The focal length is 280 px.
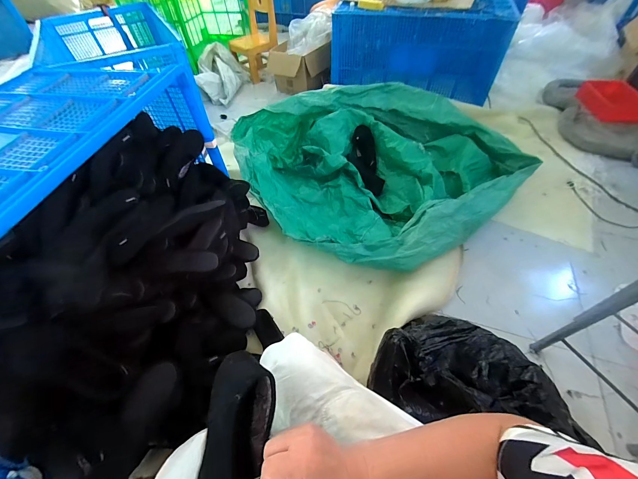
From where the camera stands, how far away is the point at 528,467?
26.4 cm

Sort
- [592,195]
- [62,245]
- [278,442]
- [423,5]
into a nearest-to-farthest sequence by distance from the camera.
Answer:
[278,442], [62,245], [592,195], [423,5]

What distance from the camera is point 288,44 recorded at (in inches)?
74.16

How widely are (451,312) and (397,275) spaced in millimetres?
241

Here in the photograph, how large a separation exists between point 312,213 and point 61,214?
86.2 cm

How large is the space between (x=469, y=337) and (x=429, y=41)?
1.648 meters

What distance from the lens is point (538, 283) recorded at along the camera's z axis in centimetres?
115.6

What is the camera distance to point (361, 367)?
2.926ft

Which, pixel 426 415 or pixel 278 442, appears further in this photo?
pixel 426 415

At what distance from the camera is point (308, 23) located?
1.990 metres

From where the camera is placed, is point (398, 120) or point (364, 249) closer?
point (364, 249)

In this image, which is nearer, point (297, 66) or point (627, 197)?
point (627, 197)

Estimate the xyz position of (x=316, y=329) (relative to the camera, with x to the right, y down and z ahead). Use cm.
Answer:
(-1.0, 32.2, 98.9)

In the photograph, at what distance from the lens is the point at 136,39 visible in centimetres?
204.8

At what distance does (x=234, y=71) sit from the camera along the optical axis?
2163 millimetres

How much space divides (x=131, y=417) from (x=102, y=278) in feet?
1.067

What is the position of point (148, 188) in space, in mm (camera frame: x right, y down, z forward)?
(-520, -154, 837)

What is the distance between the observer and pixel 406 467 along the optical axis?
1.026ft

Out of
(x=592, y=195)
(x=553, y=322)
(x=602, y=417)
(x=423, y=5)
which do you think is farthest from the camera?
(x=423, y=5)

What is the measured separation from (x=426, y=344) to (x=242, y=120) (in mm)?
1311

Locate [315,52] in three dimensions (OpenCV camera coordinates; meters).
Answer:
(-0.026, -1.261, 1.854)

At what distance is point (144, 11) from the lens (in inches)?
76.41

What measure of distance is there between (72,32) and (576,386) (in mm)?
3170
